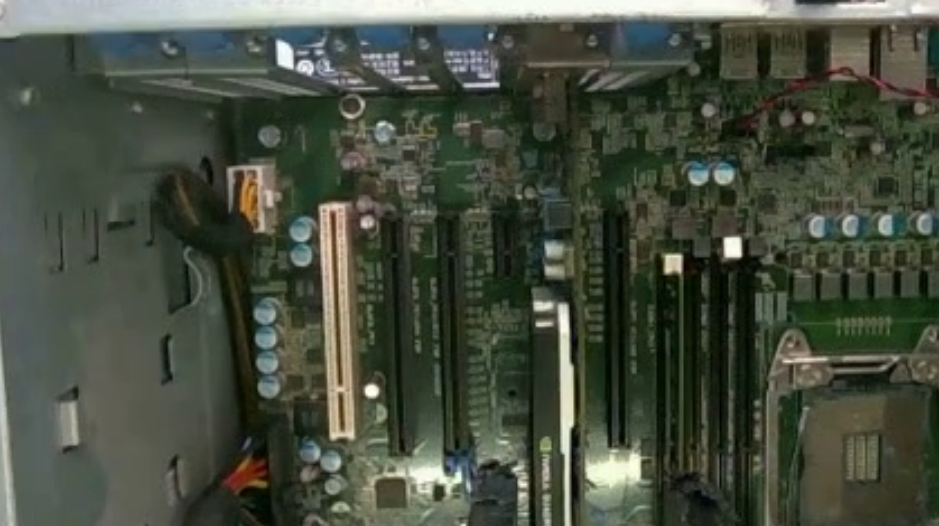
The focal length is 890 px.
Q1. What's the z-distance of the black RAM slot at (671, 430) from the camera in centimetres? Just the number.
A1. 33.6

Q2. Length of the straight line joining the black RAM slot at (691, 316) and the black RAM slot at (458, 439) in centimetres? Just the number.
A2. 9.9

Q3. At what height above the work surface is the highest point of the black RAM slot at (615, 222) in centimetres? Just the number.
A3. 2.8

